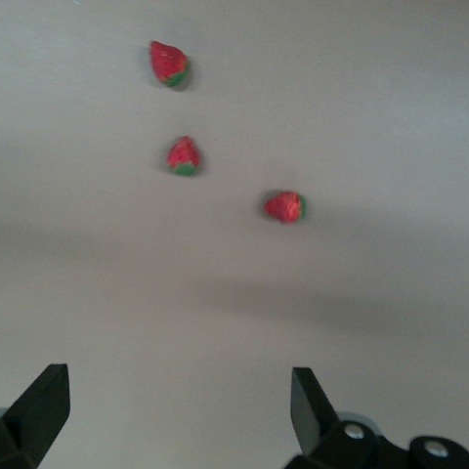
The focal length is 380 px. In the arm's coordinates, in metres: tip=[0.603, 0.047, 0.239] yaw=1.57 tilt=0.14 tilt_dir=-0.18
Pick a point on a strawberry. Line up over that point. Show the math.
Strawberry: pixel (170, 63)
Going straight down, the gripper lands at: (201, 236)
Gap right in the image ≈ -0.024 m
Gap up in the image ≈ 0.161 m
Image right, in the arm's axes = (cos(yaw), sin(yaw)) = (cos(1.57), sin(1.57)) = (0.001, 1.000)
Image up, in the arm's axes = (-sin(yaw), cos(yaw)) = (-1.000, 0.001)
Move = gap right × image right + gap up × image up = -0.024 × (0.001, 1.000) + 0.161 × (-1.000, 0.001) = (-0.161, -0.024) m
Target = tip + move = (0.603, 0.047) + (-0.161, -0.024) = (0.442, 0.023) m
Distance to move = √((-0.161)² + (-0.024)²) = 0.163 m
Lined up to begin with (within 0.02 m)? 0.163 ≥ 0.02, so no
